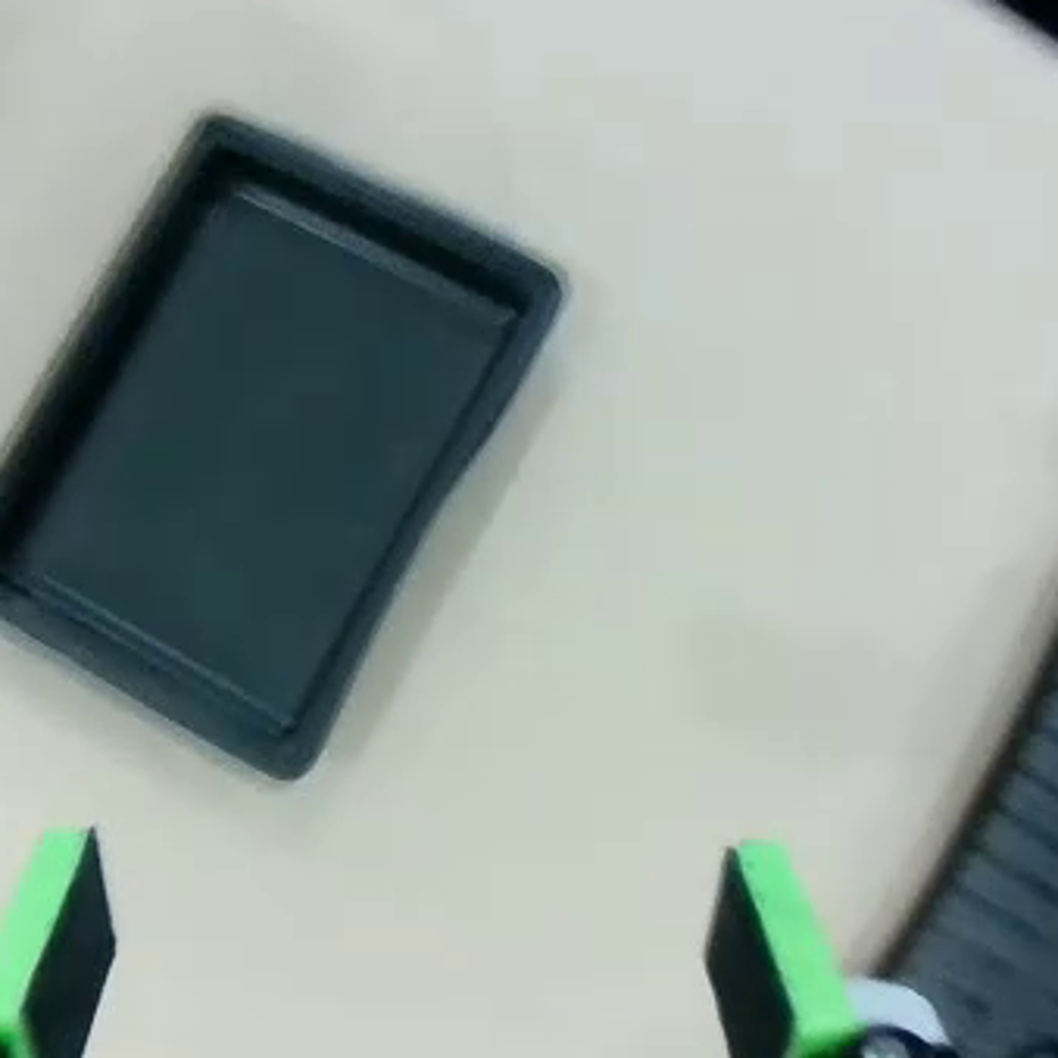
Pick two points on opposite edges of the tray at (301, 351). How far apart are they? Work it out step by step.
Actual size ≈ 18.4 cm
Opposite edges: (118, 685), (386, 191)
Size in the image = √((386 - 118)² + (685 - 191)²) = 562 px
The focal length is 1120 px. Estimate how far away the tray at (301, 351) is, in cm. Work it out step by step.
Distance = focal length × actual size / size in the image = 1120 × 18.4 / 562 = 36.7 cm
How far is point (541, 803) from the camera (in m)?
0.366
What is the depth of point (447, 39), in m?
0.391
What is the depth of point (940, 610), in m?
0.363
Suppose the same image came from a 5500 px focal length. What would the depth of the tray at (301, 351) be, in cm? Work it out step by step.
Distance = focal length × actual size / size in the image = 5500 × 18.4 / 562 = 180.1 cm
